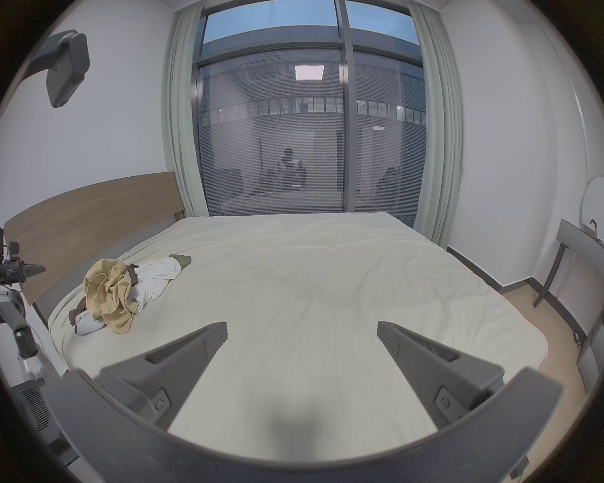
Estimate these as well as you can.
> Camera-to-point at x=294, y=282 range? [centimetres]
Close to 53 centimeters.
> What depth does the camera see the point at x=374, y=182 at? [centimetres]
134 centimeters or so.
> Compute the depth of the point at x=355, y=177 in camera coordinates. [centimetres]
I'd estimate 129 centimeters.
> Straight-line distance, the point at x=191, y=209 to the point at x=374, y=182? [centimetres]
170 centimeters or so.
